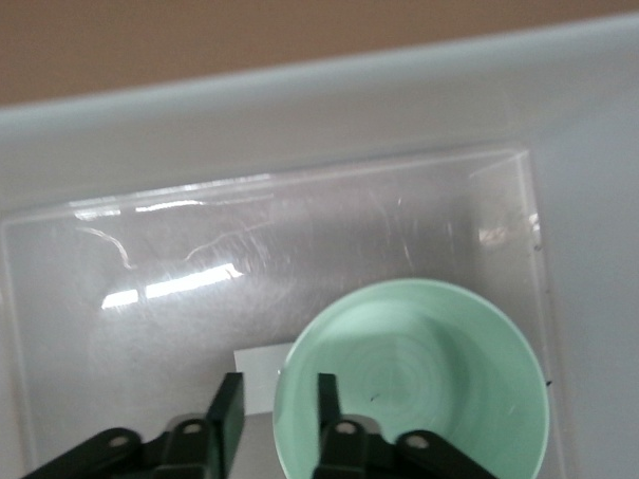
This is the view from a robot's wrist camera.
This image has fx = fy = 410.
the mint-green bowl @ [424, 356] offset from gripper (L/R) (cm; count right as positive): 7.6
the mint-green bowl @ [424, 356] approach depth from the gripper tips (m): 0.061
